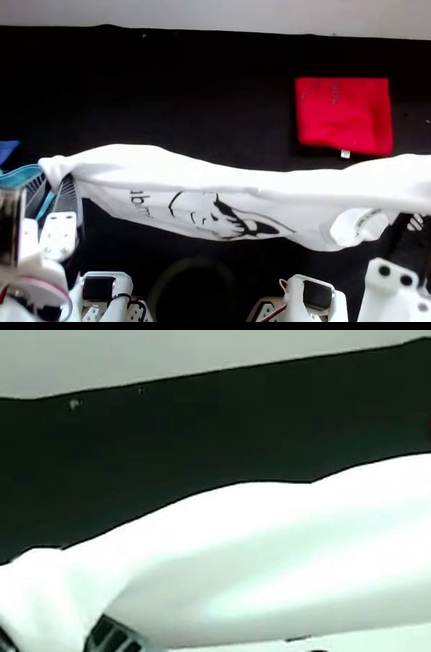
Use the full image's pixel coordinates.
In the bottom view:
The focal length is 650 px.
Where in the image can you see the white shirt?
(343,560)

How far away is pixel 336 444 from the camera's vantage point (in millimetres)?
641

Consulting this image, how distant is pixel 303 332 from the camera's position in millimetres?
659

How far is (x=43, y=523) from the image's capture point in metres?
0.560

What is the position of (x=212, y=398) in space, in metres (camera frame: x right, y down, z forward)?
(-0.004, -0.098, 0.703)

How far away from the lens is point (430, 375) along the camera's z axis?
71.5cm

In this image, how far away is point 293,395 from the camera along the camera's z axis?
0.701 meters

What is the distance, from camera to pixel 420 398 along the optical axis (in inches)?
27.17

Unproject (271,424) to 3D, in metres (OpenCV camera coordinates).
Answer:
(0.054, -0.066, 0.667)

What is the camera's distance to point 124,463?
0.624 metres

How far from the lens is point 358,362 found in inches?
29.17
